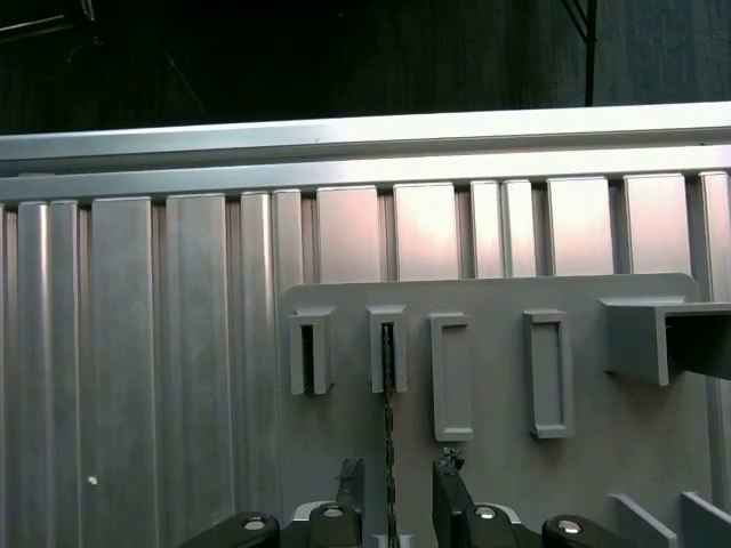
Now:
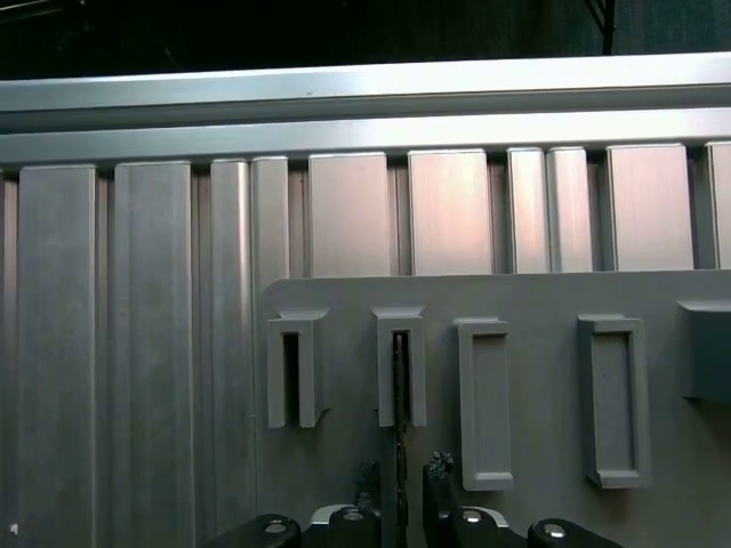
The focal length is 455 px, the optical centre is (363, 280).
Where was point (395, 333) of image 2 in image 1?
[383, 325]
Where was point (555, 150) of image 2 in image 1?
[507, 182]
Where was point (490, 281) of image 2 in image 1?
[456, 285]
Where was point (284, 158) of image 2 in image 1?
[298, 190]
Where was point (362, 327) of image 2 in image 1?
[360, 320]
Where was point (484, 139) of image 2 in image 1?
[452, 175]
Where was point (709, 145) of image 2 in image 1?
[625, 178]
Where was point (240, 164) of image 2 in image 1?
[263, 196]
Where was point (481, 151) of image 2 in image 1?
[450, 184]
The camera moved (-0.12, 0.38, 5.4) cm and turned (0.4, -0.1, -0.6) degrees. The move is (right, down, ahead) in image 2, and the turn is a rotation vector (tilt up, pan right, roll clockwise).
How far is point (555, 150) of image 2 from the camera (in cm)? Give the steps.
Same point in image 1: (507, 182)
Lens distortion: small
Corrected for the turn = (507, 182) rotated by (-0.4, 0.1, 0.6) degrees = (509, 187)
Shift in x = 509 - 555 = -46 px
Pixels from centre = 509 - 363 = 146 px
Depth = (focal length · move right - pixels from centre · move ahead) / shift = (455 · (-0.12) - 146 · 5.4) / (-46) = (-54.6 - 788.4) / (-46) = -843 / (-46) = 18.3 cm
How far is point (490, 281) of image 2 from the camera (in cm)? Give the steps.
Same point in image 1: (456, 285)
Lens distortion: small
Corrected for the turn = (456, 285) rotated by (-0.4, 0.1, 0.6) degrees = (457, 289)
Shift in x = 457 - 490 = -33 px
Pixels from centre = 457 - 363 = 94 px
Depth = (focal length · move right - pixels from centre · move ahead) / shift = (455 · (-0.12) - 94 · 5.4) / (-33) = (-54.6 - 507.6) / (-33) = -562.2 / (-33) = 17.0 cm
